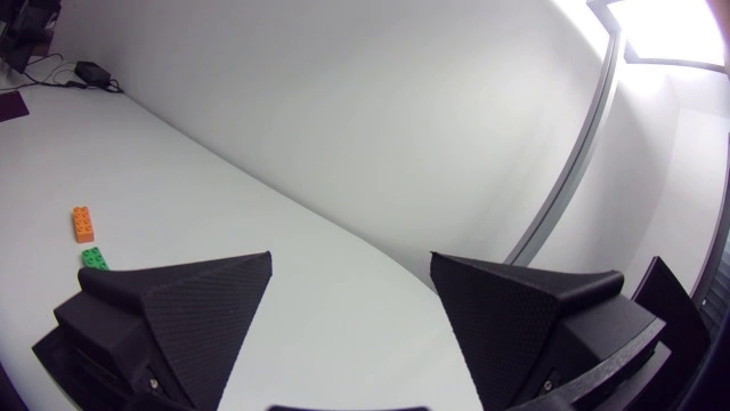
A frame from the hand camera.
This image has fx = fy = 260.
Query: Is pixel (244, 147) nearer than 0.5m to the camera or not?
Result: No
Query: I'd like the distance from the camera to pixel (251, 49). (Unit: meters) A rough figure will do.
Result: 0.67m
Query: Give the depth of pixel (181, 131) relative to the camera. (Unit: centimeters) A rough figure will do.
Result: 75cm
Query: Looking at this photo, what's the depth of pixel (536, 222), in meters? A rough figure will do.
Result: 0.59m
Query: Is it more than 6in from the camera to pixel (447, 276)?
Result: No
